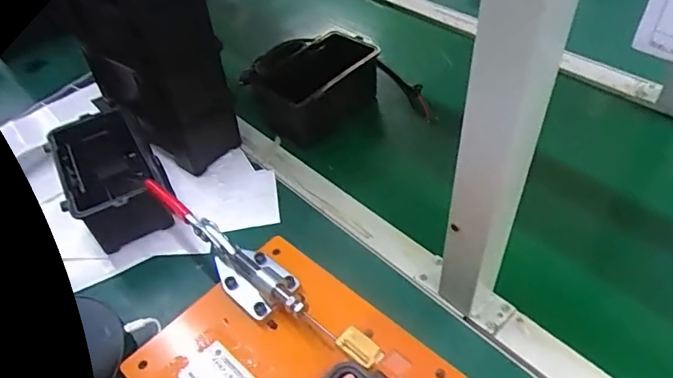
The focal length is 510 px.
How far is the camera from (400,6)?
36.37 inches

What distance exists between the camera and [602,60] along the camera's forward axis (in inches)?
29.11

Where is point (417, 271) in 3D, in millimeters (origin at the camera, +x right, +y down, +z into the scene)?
(87, 88, 549)

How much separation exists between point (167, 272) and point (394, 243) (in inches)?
10.10

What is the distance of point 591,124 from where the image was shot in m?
0.810

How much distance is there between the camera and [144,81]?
57.5 cm

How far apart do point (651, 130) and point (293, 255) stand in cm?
61.2

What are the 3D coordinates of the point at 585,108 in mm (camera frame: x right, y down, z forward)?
(384, -124, 793)

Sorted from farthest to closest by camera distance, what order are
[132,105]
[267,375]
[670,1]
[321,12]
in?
[321,12], [132,105], [267,375], [670,1]

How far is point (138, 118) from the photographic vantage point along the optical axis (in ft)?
2.096

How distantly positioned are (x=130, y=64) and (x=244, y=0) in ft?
1.856

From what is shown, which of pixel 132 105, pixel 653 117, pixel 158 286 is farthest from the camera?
pixel 653 117

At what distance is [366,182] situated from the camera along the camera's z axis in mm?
814

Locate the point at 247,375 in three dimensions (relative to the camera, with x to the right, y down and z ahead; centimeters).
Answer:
(-7.1, 14.8, 40.7)

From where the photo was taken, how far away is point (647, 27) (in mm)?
282

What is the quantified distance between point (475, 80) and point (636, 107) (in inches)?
21.84

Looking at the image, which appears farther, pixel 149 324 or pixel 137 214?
pixel 137 214

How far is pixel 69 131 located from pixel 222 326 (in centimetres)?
33.7

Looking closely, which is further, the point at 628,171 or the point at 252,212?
the point at 628,171

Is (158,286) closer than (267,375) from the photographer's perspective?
No

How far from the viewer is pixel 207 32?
555mm

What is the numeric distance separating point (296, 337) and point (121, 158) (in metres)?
0.382

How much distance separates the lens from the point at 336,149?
74.7 cm
